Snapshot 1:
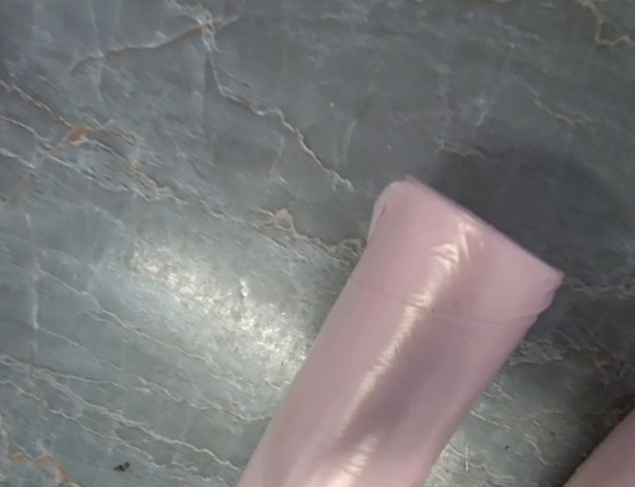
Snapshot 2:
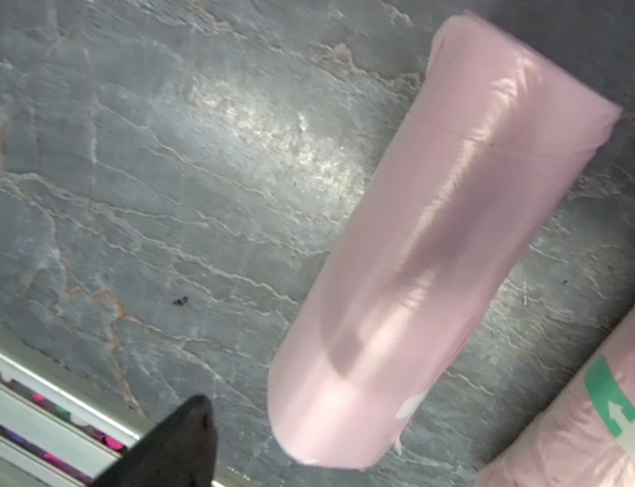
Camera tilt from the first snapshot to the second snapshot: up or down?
down
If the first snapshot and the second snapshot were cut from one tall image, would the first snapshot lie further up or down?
up
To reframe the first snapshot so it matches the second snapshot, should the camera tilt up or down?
down
